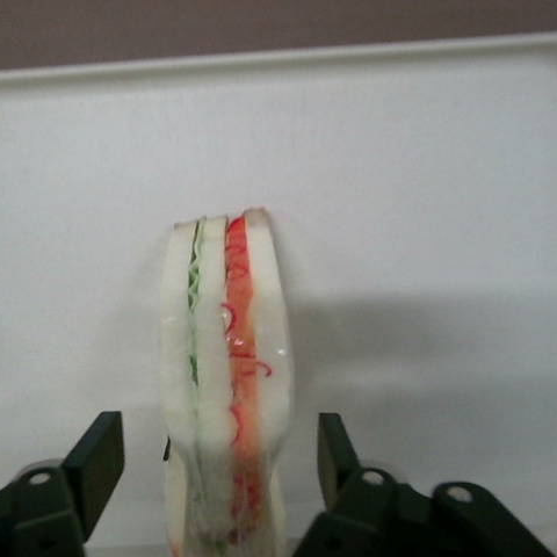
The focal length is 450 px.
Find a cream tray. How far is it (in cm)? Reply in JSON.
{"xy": [440, 187], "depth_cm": 22.1}
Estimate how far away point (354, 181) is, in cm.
22.1
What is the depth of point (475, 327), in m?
0.229
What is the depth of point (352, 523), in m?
0.089
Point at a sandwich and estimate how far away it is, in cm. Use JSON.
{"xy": [228, 384], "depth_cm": 15.4}
